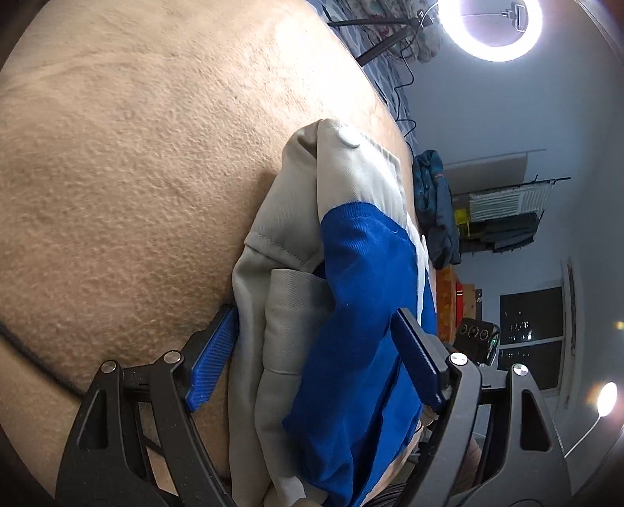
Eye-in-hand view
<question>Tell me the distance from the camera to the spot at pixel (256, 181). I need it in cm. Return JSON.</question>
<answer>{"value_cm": 13.1}</answer>
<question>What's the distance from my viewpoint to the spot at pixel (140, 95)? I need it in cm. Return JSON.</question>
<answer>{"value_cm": 7.0}</answer>
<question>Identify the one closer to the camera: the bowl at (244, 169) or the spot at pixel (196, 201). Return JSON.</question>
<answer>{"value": null}</answer>
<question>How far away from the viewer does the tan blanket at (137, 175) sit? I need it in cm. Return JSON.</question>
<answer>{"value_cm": 7.4}</answer>
